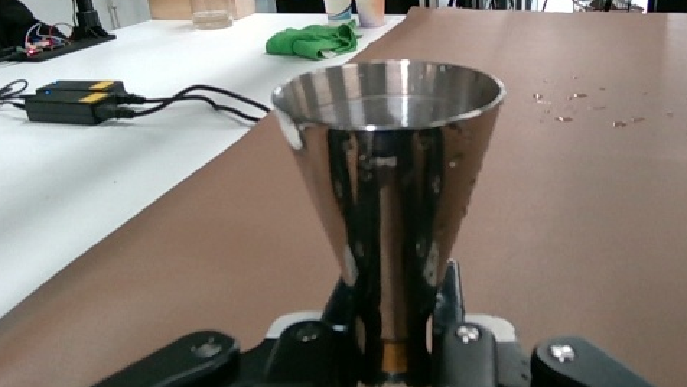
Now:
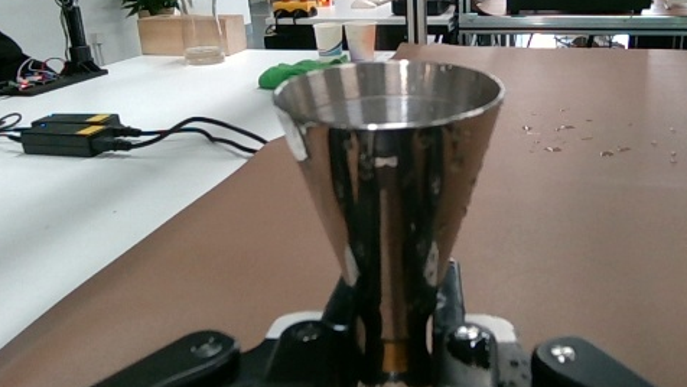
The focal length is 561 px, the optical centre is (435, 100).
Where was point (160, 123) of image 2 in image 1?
[164, 90]
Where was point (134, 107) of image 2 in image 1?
[140, 73]
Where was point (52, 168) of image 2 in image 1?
[56, 136]
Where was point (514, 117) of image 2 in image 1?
[525, 85]
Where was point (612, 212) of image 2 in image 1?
[623, 188]
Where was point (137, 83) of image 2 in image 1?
[145, 48]
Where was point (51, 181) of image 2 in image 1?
[54, 149]
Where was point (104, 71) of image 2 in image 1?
[112, 36]
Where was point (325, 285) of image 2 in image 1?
[322, 268]
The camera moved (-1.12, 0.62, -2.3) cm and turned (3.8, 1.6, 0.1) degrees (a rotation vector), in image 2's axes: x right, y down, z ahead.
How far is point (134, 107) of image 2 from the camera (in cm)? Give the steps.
Match in image 1: (140, 73)
Lens distortion: small
Without the rotation = (140, 73) rotated by (-3.8, -1.6, -0.1) degrees = (120, 111)
Disparity in x = 120 - 134 = -14 px
Pixels from centre = 120 - 435 = -315 px
Depth = (focal length * move right - pixels from centre * move ahead) / disparity = (561 * (-1.12) - (-315) * (-2.3)) / (-14) = (-628.32 - 724.5) / (-14) = -1352.82 / (-14) = 96.6 cm
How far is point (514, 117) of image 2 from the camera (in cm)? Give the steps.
Match in image 1: (525, 85)
Lens distortion: small
Without the rotation = (525, 85) rotated by (-3.8, -1.6, -0.1) degrees = (509, 122)
Disparity in x = 509 - 514 = -5 px, too small to triangulate
Depth ~ 81.0 cm
